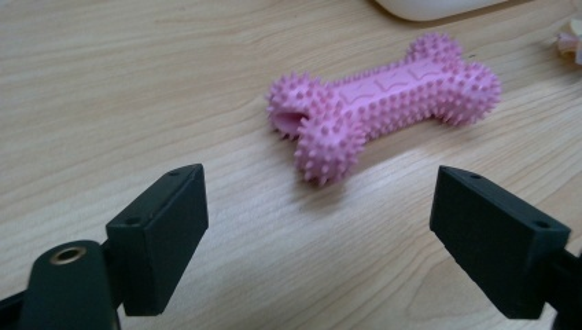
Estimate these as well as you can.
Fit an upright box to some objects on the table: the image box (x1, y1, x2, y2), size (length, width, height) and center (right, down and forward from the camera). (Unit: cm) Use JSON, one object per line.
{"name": "pink spiky bone toy", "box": [266, 34, 501, 186], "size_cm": [11.1, 5.3, 3.2], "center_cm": [4.7, -2.8, 15.4]}

